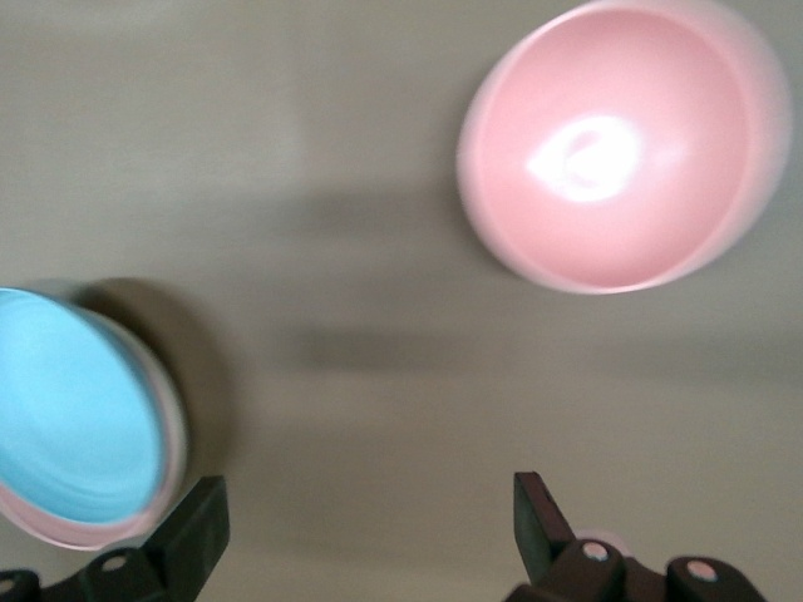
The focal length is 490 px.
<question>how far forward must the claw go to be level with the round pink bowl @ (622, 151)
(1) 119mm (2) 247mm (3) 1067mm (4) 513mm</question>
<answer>1</answer>
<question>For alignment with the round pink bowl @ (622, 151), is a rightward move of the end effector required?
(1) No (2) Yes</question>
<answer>2</answer>
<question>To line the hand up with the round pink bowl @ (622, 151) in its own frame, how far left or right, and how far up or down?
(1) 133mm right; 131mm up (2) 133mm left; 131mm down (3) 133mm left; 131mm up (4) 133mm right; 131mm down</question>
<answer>1</answer>
